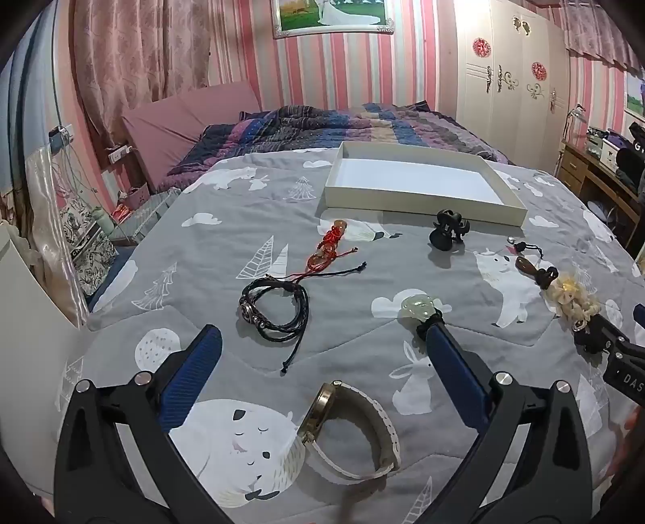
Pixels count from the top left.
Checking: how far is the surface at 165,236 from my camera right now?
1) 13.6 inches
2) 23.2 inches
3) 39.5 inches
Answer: 1
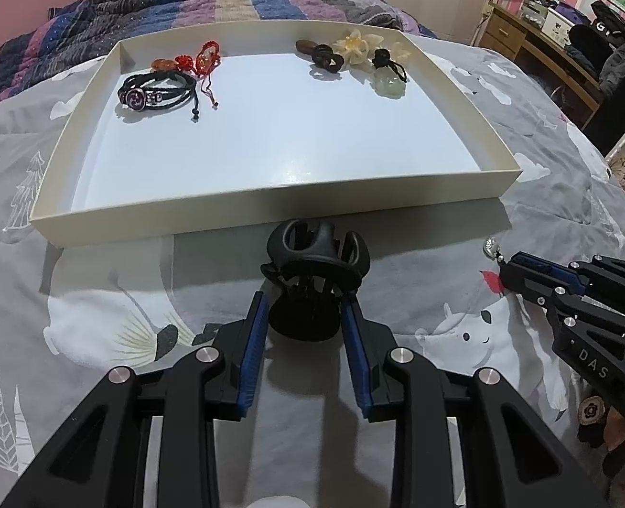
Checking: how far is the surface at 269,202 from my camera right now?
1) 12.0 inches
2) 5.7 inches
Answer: 2
